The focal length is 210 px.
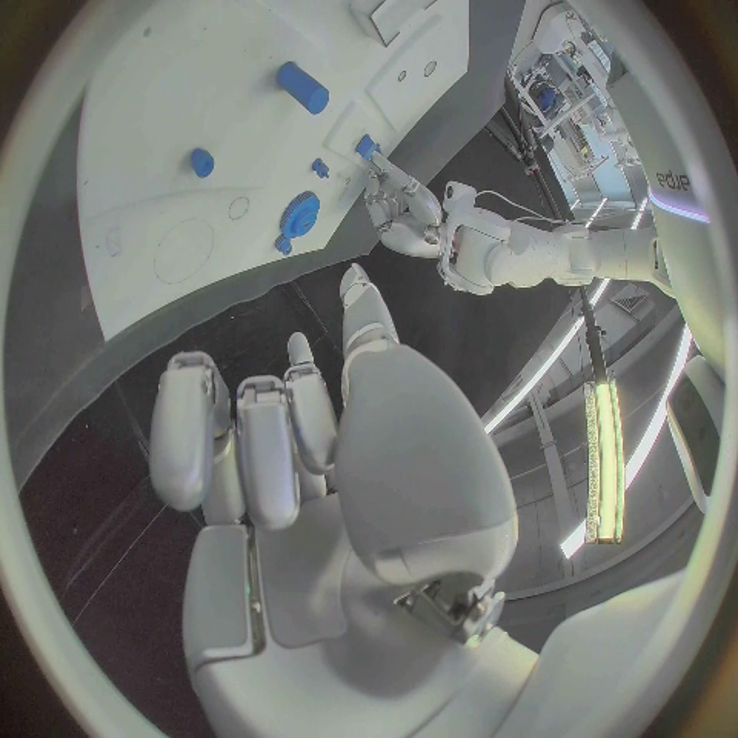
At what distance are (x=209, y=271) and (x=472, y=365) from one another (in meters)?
1.29

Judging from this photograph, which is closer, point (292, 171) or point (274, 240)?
point (292, 171)

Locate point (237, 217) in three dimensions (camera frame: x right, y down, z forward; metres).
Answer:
(-0.127, -0.124, 0.168)

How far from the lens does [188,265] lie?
153 mm

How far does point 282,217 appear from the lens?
227mm

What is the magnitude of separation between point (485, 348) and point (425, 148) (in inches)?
40.37

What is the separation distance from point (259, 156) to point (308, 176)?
96mm

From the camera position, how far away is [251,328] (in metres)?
0.72

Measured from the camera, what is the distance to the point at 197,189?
0.327ft

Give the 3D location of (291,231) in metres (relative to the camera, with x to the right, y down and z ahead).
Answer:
(-0.095, -0.148, 0.247)

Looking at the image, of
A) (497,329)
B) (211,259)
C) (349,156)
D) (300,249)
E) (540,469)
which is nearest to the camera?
(211,259)

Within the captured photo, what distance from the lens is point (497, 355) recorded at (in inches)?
44.39

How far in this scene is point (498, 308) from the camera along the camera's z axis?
1.05 meters

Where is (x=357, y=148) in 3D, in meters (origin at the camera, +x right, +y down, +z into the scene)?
(-0.006, -0.223, 0.206)

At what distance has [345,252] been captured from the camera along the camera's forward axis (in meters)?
0.57

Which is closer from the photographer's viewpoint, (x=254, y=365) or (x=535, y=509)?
(x=254, y=365)

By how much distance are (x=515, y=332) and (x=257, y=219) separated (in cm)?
138.8

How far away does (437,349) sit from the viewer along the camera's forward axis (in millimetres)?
1162

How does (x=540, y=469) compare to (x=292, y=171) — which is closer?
(x=292, y=171)

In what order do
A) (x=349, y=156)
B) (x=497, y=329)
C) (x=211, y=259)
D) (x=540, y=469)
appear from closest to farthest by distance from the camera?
1. (x=211, y=259)
2. (x=349, y=156)
3. (x=497, y=329)
4. (x=540, y=469)

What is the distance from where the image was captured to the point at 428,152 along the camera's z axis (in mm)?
376

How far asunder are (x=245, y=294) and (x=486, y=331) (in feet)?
4.02

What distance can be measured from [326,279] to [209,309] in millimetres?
730
